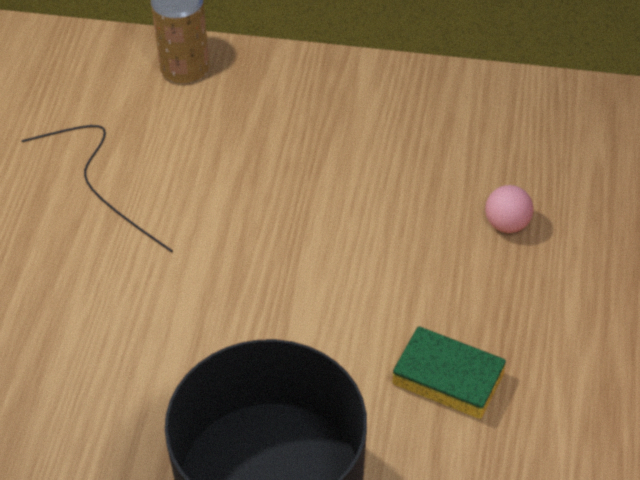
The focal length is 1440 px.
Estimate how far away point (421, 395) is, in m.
1.57
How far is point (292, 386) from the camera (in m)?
1.53
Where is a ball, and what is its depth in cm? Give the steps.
Pixel: (509, 209)
Endpoints: (492, 192), (525, 225)
Size in the image = sqrt((525 - 492)^2 + (225 - 192)^2) = 47 px
True size: about 5.5 cm
Distance from the camera = focal length * true size / size in the image = 1440 * 5.5 / 47 = 168.5 cm
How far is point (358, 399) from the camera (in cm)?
144.2
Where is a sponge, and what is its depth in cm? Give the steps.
Pixel: (449, 372)
Endpoints: (403, 353), (495, 390)
Size in the image = sqrt((495 - 403)^2 + (390 - 353)^2) = 99 px
True size: about 10.8 cm
Distance from the camera = focal length * true size / size in the image = 1440 * 10.8 / 99 = 157.1 cm
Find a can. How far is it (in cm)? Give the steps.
Pixel: (181, 39)
Endpoints: (156, 43), (206, 38)
Size in the image = sqrt((206 - 156)^2 + (43 - 38)^2) = 50 px
True size: about 6.5 cm
Distance from the camera = focal length * true size / size in the image = 1440 * 6.5 / 50 = 187.2 cm
